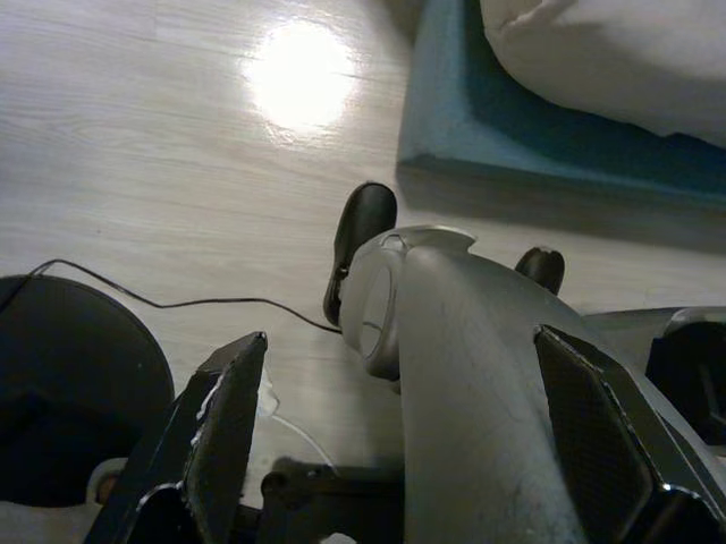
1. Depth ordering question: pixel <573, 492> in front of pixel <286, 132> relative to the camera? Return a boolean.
true
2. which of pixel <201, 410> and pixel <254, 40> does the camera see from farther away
pixel <254, 40>
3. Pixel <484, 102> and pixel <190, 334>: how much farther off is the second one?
151 mm
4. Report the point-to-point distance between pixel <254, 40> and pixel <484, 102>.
303 mm
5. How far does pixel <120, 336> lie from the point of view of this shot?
565 mm
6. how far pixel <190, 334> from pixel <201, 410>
562 mm
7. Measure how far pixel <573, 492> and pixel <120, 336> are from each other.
586 mm
